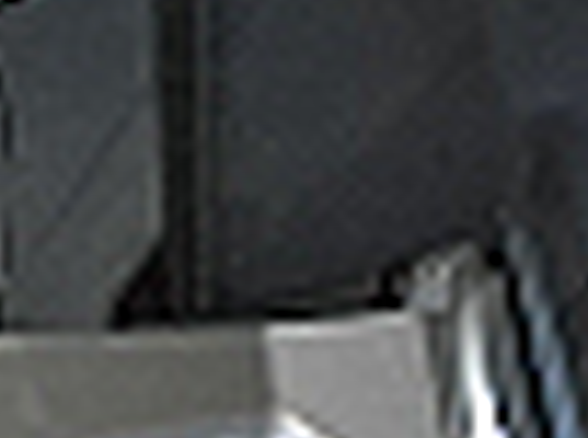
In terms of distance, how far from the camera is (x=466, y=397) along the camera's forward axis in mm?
340

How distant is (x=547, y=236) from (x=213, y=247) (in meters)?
0.193

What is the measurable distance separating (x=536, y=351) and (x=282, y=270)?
0.556 ft

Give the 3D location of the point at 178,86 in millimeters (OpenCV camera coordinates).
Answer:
(-63, -75, 569)

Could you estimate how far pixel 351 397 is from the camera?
297 millimetres

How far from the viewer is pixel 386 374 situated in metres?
0.313

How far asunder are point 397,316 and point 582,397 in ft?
0.397

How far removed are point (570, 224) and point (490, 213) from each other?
54mm

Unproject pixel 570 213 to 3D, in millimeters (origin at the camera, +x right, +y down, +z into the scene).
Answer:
(118, -2, 420)

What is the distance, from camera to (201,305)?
53.2 centimetres

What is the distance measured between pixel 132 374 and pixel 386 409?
103 millimetres

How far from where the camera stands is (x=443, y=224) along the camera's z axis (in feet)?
1.569

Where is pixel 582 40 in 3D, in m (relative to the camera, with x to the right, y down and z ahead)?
(0.129, -0.079, 0.434)

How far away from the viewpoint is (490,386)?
34.7 cm

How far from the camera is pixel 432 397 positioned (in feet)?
1.081

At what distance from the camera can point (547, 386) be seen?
0.377m

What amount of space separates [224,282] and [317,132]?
3.62 inches

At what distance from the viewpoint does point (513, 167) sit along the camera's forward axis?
0.444 meters
